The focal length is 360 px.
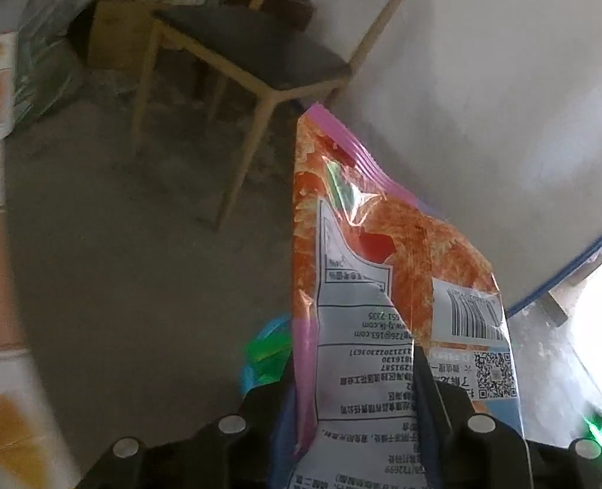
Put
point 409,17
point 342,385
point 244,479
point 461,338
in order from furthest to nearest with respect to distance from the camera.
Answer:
1. point 409,17
2. point 461,338
3. point 342,385
4. point 244,479

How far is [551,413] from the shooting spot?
895 millimetres

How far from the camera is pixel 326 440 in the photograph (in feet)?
0.28

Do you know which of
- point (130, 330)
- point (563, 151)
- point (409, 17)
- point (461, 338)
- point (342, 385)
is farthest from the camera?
point (409, 17)

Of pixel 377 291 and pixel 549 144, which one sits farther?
pixel 549 144

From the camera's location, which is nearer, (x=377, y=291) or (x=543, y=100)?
(x=377, y=291)

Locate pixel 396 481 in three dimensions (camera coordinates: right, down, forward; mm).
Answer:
(23, 61, 76)

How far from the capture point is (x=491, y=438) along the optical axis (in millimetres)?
59

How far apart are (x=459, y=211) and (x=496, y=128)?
0.878ft

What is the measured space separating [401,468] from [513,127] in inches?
38.93

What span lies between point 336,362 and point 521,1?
1134 millimetres

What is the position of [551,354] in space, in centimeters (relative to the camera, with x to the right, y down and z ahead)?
(96.6, 42.3, 110.9)

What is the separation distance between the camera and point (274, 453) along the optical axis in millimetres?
67

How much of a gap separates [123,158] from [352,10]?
0.97 m

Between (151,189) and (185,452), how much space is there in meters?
0.89

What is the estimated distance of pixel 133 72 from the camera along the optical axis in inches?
45.29

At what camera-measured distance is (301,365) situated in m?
0.10

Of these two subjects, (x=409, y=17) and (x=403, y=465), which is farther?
(x=409, y=17)

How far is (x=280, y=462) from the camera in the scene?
6.7cm

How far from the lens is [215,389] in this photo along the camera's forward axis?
24.12 inches

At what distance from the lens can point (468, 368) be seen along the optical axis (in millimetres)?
116

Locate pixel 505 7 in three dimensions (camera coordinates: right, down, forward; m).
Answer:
(0.549, -0.713, 0.753)
